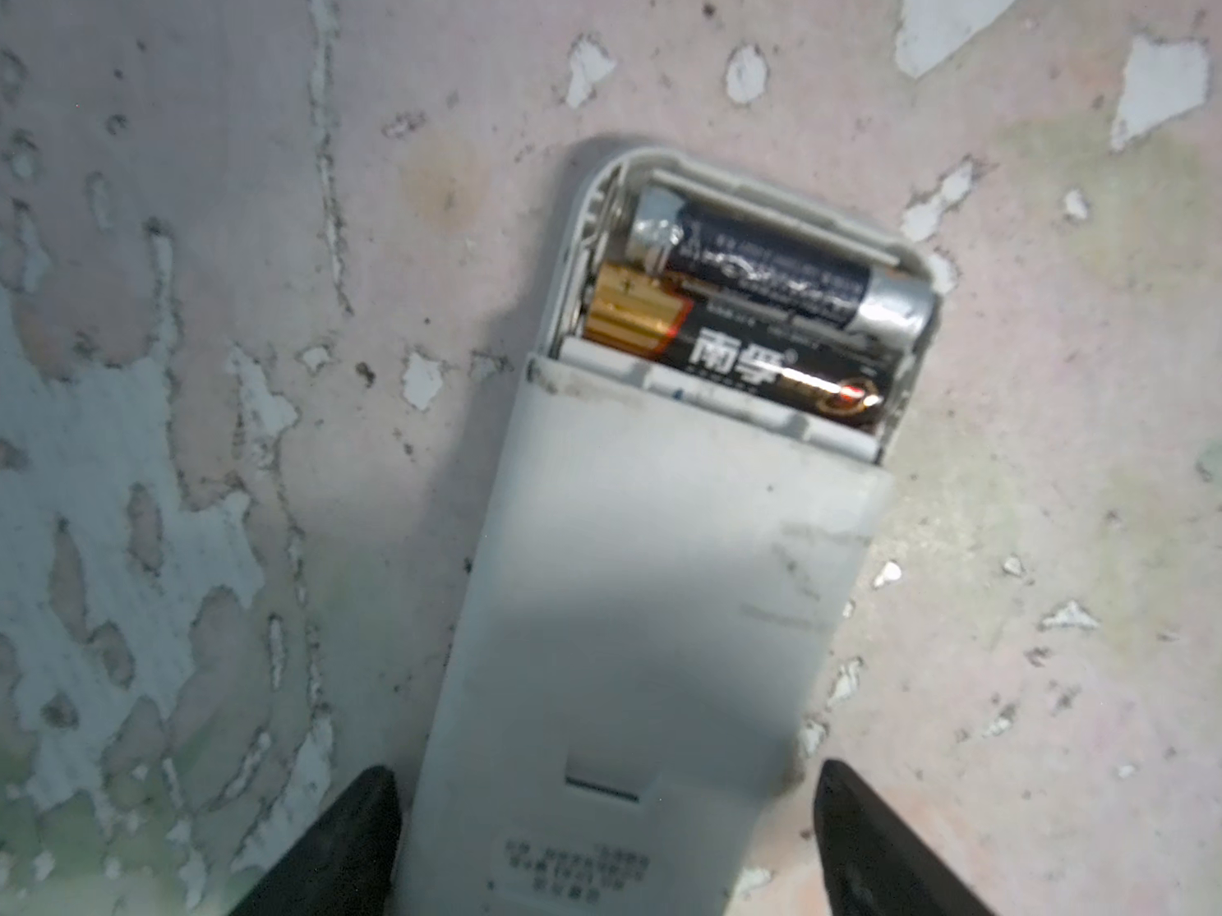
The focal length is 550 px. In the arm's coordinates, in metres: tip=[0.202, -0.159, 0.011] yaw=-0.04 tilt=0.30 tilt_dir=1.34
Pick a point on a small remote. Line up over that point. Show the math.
Small remote: pixel (654, 577)
Spot straight below the gripper: (595, 789)
Error right in the picture ≈ 0.007 m
Error up in the picture ≈ 0.039 m
Picture right, in the arm's axes = (cos(yaw), sin(yaw)) = (cos(-0.04), sin(-0.04)) = (0.999, -0.040)
Picture up, in the arm's axes = (-sin(yaw), cos(yaw)) = (0.040, 0.999)
Move = error right × picture right + error up × picture up = 0.007 × (0.999, -0.040) + 0.039 × (0.040, 0.999) = (0.009, 0.039) m
New position = tip + move = (0.202, -0.159) + (0.009, 0.039) = (0.211, -0.120) m
Distance to move = √(0.009² + 0.039²) = 0.040 m
Lined up before moving (within 0.02 m)? 0.040 ≥ 0.02, so no
